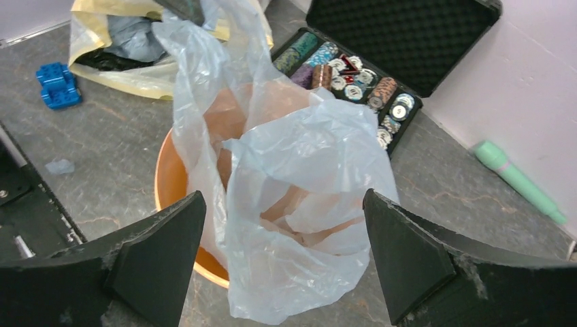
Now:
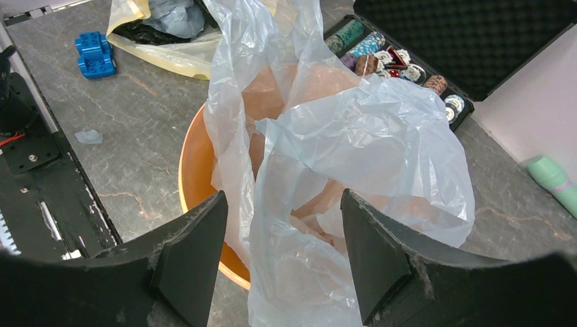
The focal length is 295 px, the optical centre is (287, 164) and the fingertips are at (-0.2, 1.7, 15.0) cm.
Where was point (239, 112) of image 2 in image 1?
[203, 133]
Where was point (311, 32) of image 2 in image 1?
[260, 56]
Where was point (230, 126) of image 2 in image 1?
[197, 145]
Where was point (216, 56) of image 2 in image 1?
[176, 86]
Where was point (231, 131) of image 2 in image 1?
[198, 149]
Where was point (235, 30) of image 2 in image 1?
[190, 62]
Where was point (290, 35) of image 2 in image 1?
[244, 57]
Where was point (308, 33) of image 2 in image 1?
[258, 56]
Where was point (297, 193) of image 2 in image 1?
[262, 198]
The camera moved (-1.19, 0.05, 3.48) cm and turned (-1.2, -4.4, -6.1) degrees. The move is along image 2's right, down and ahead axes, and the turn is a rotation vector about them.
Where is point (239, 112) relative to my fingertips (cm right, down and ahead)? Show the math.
In image 1: (203, 133)
Lens distortion: small
Without the rotation = (203, 133) rotated by (1.2, 4.4, 6.1) degrees = (231, 120)
Parallax in x = 231 - 239 = -8 px, too small to triangulate
Estimated depth ≈ 23.2 cm
Right of the camera = (x - centre x) × depth / focal length = (239 - 287) × 23.2 / 295 = -3.8 cm
Down from the camera = (y - centre y) × depth / focal length = (112 - 164) × 23.2 / 295 = -4.1 cm
Offset = (right, down, depth) - fingertips = (-3.8, -4.1, 23.2) - (-0.2, 1.7, 15.0) = (-3.6, -5.8, 8.2) cm
Would closing now pinch that exact spot? no
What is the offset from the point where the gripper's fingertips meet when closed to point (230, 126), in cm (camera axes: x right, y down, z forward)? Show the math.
In image 1: (197, 145)
Lens distortion: small
Without the rotation = (197, 145) rotated by (1.2, 4.4, 6.1) degrees = (224, 131)
Parallax in x = 224 - 230 = -6 px, too small to triangulate
Estimated depth ≈ 24.2 cm
Right of the camera = (x - centre x) × depth / focal length = (230 - 287) × 24.2 / 295 = -4.7 cm
Down from the camera = (y - centre y) × depth / focal length = (126 - 164) × 24.2 / 295 = -3.1 cm
Offset = (right, down, depth) - fingertips = (-4.7, -3.1, 24.2) - (-0.2, 1.7, 15.0) = (-4.5, -4.8, 9.2) cm
Would closing now pinch that exact spot? no
